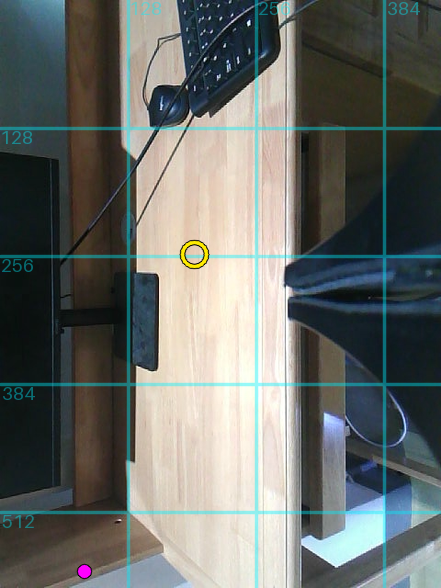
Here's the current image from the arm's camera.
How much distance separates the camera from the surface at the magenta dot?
~71.1 cm

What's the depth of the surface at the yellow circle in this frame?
~69.8 cm

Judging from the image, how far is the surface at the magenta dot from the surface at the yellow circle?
~52.1 cm

